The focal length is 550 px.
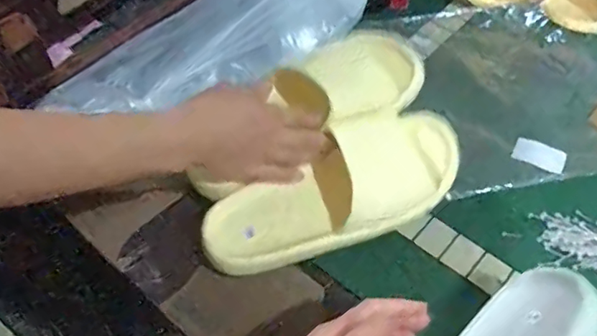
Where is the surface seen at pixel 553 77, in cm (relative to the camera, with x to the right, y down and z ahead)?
(32.8, -11.5, 70.3)

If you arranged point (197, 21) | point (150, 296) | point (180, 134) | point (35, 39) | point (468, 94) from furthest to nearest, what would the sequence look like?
1. point (468, 94)
2. point (197, 21)
3. point (150, 296)
4. point (35, 39)
5. point (180, 134)

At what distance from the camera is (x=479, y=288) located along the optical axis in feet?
1.70

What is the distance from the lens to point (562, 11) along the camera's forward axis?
2.461ft

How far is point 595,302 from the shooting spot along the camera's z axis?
0.40 meters

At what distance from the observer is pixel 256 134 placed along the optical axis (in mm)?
457

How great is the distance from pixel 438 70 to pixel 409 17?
11.7 cm

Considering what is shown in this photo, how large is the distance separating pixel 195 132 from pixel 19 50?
6.81 inches

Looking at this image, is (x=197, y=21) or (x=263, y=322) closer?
(x=263, y=322)

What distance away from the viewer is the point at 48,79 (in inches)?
19.84

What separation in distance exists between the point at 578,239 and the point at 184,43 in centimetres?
44.7

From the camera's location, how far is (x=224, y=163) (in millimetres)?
468

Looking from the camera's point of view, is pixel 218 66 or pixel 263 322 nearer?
pixel 263 322

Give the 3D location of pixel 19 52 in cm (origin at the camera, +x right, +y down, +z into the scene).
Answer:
(-22.7, -9.3, 46.2)

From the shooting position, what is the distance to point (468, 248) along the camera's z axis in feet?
1.77

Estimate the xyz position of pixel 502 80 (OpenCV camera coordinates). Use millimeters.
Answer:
(261, -111, 699)

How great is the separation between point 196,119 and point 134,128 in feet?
0.15

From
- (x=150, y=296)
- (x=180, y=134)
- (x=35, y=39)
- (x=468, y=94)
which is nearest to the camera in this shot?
(x=180, y=134)

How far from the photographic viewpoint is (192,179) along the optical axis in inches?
21.44

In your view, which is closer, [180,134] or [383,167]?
[180,134]

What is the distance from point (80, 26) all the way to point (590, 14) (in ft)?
2.09

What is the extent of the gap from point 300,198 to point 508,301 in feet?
0.66

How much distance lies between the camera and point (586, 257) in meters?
0.52
